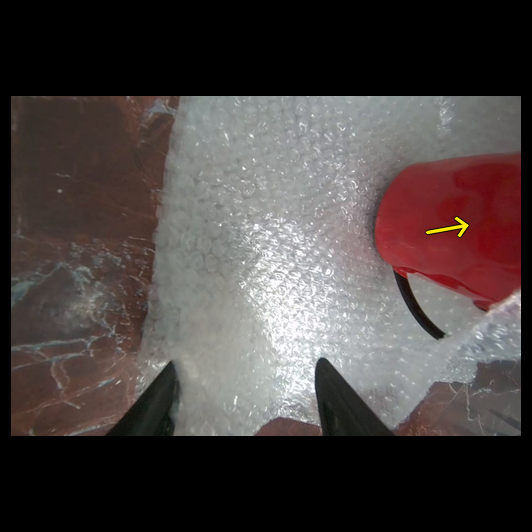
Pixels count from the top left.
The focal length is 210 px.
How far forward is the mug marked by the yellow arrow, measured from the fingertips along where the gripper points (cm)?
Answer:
4.4
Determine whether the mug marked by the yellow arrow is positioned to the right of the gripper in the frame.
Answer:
yes
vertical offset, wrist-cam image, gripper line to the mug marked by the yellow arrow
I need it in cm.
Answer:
up: 4.7
